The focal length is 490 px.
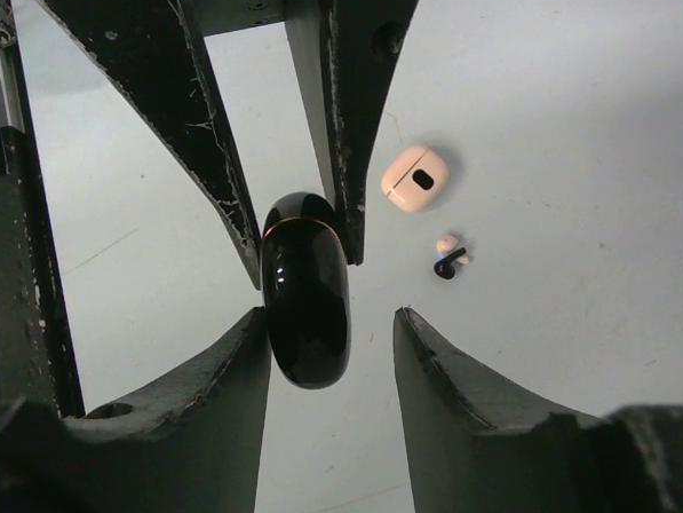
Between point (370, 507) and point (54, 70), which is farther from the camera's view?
point (54, 70)

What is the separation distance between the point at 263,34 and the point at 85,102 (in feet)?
0.553

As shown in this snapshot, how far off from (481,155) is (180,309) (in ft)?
0.949

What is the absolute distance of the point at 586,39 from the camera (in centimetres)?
44.6

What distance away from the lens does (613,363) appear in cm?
41.0

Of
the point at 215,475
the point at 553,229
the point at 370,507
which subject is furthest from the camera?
the point at 553,229

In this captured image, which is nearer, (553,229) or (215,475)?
(215,475)

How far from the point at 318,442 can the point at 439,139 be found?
0.906 feet

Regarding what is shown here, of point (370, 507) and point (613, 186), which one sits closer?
point (370, 507)

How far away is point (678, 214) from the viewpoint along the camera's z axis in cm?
42.7

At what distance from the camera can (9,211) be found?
41.4 centimetres

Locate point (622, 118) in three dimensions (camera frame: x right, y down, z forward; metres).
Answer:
(0.250, -0.122, 0.437)

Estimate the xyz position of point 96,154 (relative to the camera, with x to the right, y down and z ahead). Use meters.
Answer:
(-0.213, -0.089, 0.424)

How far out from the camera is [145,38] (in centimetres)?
8.7

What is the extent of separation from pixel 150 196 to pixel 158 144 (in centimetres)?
4.6

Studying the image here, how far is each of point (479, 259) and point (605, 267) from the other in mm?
108

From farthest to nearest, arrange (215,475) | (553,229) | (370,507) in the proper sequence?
1. (553,229)
2. (370,507)
3. (215,475)

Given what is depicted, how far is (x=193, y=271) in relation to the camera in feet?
1.355

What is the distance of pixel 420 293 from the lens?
0.414 m

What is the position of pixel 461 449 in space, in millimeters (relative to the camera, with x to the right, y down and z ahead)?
(17, 27, 69)

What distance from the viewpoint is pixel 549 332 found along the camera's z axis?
41.2cm

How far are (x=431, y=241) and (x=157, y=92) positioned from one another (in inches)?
13.48

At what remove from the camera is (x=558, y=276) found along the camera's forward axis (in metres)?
0.418
